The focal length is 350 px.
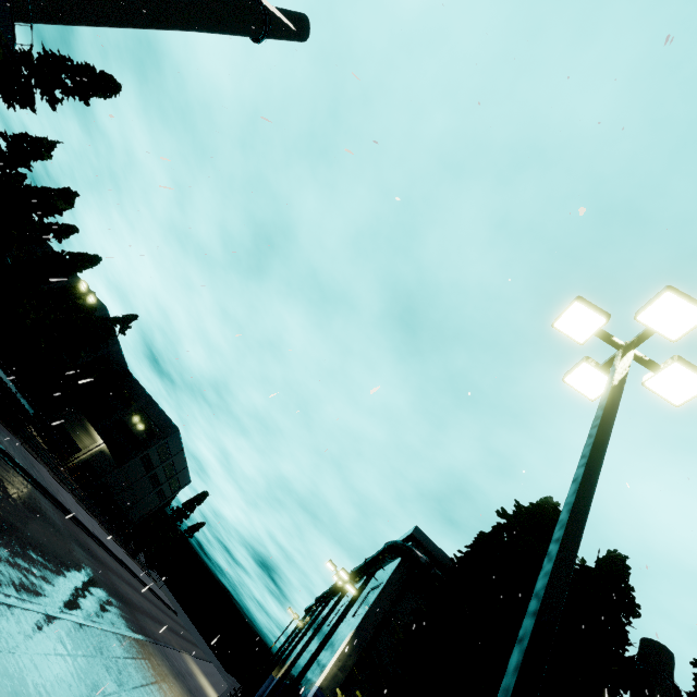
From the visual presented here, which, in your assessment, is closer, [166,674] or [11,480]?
[11,480]

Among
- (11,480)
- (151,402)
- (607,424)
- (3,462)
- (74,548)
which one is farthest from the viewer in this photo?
(151,402)

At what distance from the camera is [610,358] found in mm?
6461

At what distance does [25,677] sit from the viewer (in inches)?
263

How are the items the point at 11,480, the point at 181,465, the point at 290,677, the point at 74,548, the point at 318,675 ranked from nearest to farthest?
1. the point at 11,480
2. the point at 74,548
3. the point at 318,675
4. the point at 290,677
5. the point at 181,465

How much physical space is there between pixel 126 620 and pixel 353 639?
1391cm

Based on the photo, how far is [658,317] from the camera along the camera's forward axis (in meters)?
5.69

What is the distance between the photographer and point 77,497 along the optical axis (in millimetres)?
37375

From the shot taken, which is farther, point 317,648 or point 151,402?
point 151,402

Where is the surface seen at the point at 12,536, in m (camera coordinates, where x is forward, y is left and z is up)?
(12.35, 11.91, -6.66)

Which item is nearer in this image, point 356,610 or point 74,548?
point 74,548

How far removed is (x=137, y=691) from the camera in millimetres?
12727

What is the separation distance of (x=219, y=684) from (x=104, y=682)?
57.9m

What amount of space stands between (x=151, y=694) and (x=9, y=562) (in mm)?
8729

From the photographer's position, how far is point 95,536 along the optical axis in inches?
1240

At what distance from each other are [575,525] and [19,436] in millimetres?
37955

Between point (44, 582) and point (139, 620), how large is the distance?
1870 cm

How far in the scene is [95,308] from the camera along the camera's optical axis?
148 feet

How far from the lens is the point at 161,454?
62.0 meters

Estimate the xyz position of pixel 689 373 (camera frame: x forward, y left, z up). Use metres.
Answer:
(5.76, -5.64, -0.40)

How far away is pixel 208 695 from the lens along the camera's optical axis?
102ft

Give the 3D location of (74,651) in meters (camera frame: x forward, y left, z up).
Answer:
(9.71, 7.63, -8.45)

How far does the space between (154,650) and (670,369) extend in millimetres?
28961
